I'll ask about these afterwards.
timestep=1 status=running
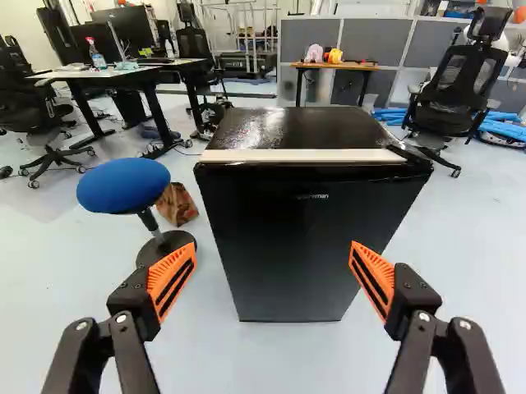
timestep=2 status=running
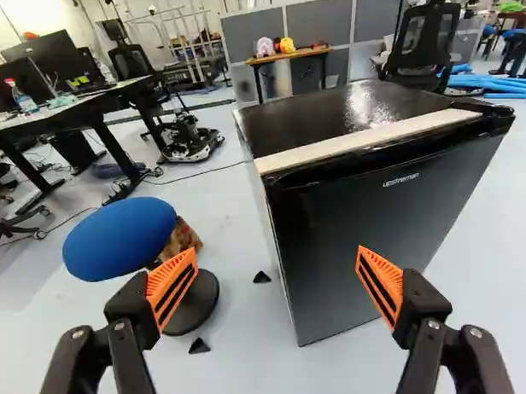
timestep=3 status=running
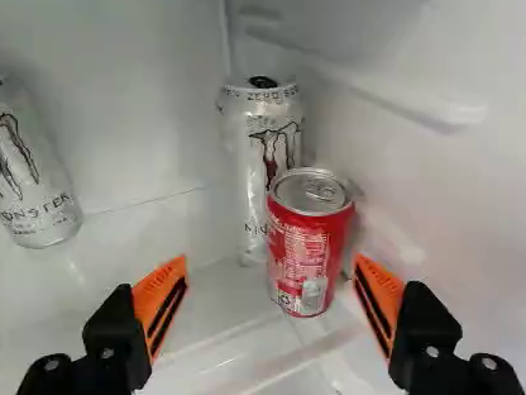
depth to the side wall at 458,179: 0.15 m
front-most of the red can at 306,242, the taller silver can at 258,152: the red can
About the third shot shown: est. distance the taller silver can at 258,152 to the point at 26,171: 0.20 m
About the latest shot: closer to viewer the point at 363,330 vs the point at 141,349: the point at 141,349
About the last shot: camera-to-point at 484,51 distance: 0.12 m
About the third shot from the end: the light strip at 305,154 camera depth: 0.42 m
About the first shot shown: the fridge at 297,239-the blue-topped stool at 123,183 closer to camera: the fridge
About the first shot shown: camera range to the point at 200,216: 1.41 m
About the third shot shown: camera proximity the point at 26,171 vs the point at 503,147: the point at 503,147
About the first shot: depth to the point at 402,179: 0.39 m
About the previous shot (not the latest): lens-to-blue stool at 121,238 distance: 0.56 m
